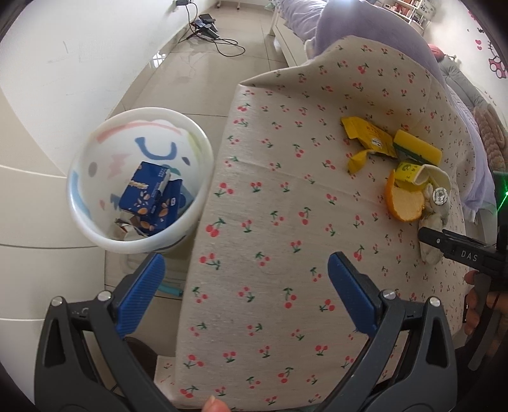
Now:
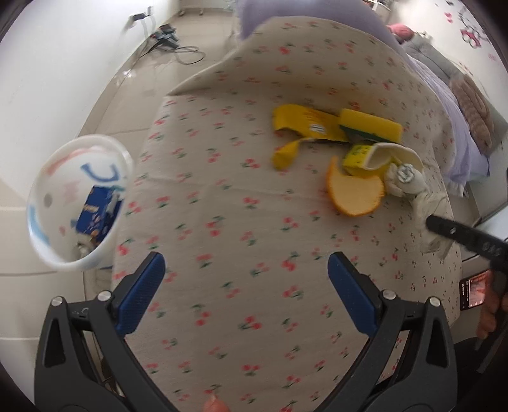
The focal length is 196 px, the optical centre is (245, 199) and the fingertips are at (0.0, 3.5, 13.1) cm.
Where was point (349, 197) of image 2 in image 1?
[399, 205]
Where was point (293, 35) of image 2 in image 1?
[368, 57]
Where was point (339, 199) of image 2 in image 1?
[395, 206]
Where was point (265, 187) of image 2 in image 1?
[341, 187]
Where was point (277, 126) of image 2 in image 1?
[351, 135]
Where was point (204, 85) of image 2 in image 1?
[281, 83]
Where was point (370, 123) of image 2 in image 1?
[419, 146]
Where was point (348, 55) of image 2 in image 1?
[408, 85]
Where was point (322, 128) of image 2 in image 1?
[379, 143]
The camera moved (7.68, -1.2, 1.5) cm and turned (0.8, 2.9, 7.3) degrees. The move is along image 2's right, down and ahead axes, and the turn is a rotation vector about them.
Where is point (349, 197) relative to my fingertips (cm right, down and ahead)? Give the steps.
In image 1: (399, 205)
Lens distortion: too large to triangulate
Depth by eye: about 18.2 cm
Right of the camera: about 10.7 cm
Down from the camera: about -0.2 cm
From the fingertips = (right, down, depth) - fingertips = (10.7, -0.2, 18.2) - (0.0, 3.5, 13.1) = (10.7, -3.7, 5.1) cm
Between the fingers? no
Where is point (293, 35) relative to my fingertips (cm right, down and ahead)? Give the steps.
In image 1: (368, 57)
Lens distortion: too large to triangulate
Depth by eye: about 16.8 cm
Right of the camera: about 5.7 cm
Down from the camera: about -19.9 cm
From the fingertips = (right, down, depth) - fingertips = (5.7, -19.9, 16.8) - (0.0, 3.5, 13.1) = (5.7, -23.4, 3.7) cm
Between the fingers? no
